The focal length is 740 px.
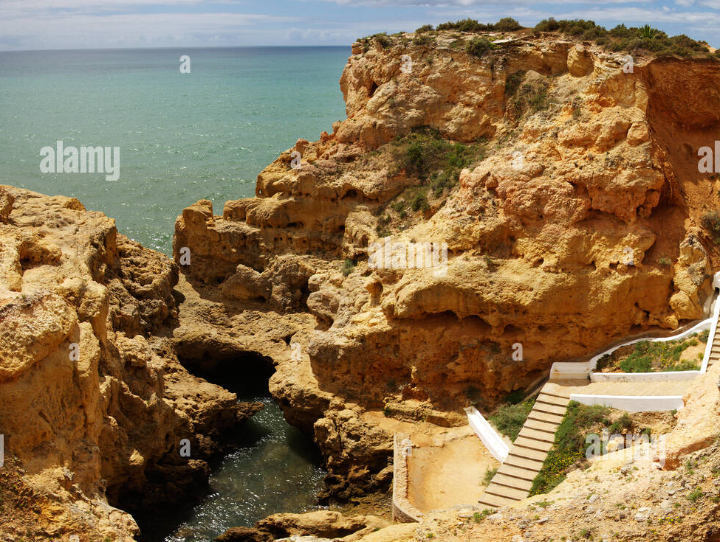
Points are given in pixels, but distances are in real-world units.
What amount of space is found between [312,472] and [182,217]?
14283 mm

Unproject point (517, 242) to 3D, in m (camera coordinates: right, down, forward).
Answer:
(5.11, -0.91, 23.71)

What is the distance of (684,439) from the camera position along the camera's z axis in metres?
14.2

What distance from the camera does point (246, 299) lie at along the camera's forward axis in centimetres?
3265

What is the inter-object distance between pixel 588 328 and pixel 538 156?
5969 mm

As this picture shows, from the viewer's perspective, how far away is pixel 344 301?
26680 millimetres

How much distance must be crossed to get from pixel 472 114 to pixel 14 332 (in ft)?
63.9

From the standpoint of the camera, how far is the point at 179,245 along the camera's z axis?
1357 inches

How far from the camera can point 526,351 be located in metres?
23.5

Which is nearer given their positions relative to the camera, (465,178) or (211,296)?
(465,178)

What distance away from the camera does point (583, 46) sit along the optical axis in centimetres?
2675

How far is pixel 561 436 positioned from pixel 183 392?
13.3m

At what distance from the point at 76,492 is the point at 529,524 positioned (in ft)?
33.1

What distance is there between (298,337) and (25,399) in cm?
1352

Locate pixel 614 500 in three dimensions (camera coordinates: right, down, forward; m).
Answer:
(4.81, 4.36, 13.61)

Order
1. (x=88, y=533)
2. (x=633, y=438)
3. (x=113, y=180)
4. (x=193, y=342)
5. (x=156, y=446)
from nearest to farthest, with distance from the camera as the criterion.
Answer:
(x=88, y=533) → (x=633, y=438) → (x=156, y=446) → (x=193, y=342) → (x=113, y=180)

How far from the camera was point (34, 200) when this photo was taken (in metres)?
29.2

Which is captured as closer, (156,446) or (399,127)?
(156,446)

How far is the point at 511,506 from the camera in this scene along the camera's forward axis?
15011 mm

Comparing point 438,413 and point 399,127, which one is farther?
point 399,127

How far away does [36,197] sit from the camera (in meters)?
29.7

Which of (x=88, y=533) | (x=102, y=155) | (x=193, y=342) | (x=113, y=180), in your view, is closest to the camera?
(x=88, y=533)

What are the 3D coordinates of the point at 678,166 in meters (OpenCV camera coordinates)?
(10.87, -3.59, 24.69)
